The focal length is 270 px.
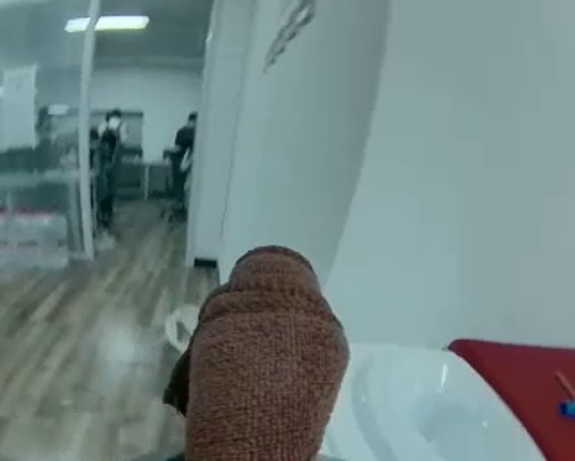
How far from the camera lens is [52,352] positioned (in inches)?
37.23

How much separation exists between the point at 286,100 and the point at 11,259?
2479 millimetres

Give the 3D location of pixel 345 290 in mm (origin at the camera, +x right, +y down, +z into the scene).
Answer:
(99, 97, 450)

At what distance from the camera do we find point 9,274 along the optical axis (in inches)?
58.68

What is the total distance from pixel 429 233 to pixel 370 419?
37.3 centimetres

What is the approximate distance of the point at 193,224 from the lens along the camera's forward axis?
2248 millimetres

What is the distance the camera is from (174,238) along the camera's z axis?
3.022 meters

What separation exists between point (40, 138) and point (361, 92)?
255.8 centimetres

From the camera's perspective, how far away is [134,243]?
2638 millimetres

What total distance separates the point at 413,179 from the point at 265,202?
0.544 metres

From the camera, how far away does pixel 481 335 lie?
2.000 feet

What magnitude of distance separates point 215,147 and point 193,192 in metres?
0.394

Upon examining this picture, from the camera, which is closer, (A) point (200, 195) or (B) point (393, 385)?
(B) point (393, 385)

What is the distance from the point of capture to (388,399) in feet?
0.608

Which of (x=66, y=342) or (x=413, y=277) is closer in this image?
(x=413, y=277)

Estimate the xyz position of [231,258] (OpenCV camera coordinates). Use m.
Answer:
(-0.317, 0.151, 1.518)

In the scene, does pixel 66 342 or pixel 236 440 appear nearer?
pixel 236 440

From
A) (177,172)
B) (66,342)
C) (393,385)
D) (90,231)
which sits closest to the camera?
(393,385)

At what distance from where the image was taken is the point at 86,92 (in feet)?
5.876

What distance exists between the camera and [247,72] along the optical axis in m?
1.752

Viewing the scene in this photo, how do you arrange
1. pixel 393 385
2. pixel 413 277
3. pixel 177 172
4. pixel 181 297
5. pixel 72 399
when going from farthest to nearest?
pixel 177 172
pixel 181 297
pixel 72 399
pixel 413 277
pixel 393 385

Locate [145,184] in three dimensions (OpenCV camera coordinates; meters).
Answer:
(-2.723, -1.021, 4.995)

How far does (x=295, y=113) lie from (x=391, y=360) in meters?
0.643
